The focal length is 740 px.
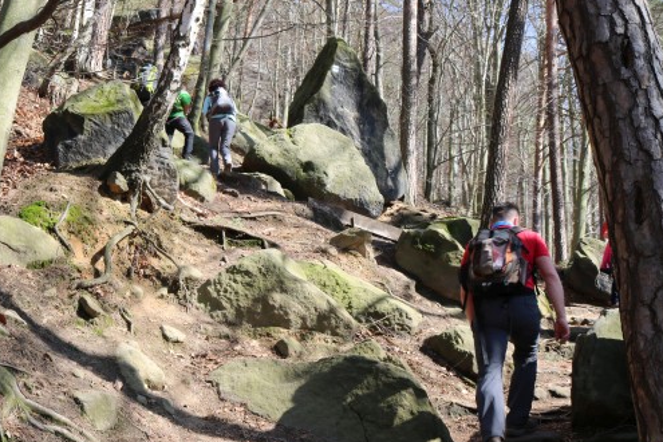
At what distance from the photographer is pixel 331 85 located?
1766 cm

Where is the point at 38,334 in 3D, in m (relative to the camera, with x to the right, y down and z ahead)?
(-2.46, 0.95, 6.12)

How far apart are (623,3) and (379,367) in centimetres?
401

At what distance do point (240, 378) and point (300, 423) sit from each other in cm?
80

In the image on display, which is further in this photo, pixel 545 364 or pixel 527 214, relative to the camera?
pixel 527 214

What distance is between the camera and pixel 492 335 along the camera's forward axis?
5.46 metres

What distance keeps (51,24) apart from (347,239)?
5987mm

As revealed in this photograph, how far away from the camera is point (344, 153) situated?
50.1 ft

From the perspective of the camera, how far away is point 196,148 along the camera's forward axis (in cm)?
1435

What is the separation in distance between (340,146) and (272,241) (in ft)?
16.8

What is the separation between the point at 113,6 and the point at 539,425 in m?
14.7

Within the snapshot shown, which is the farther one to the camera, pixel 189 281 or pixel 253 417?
pixel 189 281

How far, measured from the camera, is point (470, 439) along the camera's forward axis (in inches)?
274

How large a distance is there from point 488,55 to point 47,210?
21642 millimetres

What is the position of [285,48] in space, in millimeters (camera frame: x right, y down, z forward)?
(-2503, -9435, 40636)

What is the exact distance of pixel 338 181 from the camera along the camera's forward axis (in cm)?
1465

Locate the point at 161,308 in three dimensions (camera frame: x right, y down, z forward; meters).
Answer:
(-1.86, 0.96, 8.03)

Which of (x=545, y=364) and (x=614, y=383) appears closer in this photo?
(x=614, y=383)

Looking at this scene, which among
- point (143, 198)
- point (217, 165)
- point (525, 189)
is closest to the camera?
point (143, 198)

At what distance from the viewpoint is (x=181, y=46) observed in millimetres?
9565

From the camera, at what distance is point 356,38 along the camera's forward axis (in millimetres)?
39813

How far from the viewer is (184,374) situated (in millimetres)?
6987

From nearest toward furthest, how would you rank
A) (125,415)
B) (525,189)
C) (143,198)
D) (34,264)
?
(125,415), (34,264), (143,198), (525,189)
